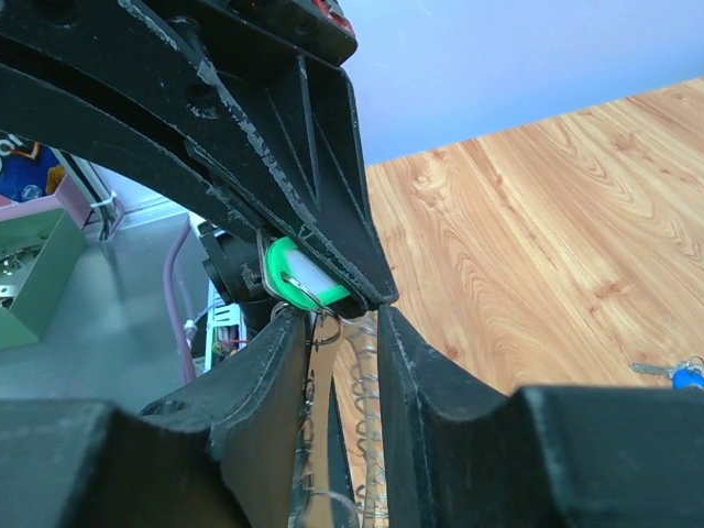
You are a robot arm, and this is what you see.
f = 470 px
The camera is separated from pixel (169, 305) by 0.556 m.
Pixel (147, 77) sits 0.102 m from the camera.
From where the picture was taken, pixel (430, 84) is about 0.681 m away.
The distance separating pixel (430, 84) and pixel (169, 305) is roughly 0.469 m.
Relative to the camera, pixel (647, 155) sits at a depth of 0.596 m.
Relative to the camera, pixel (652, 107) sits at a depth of 0.667 m.
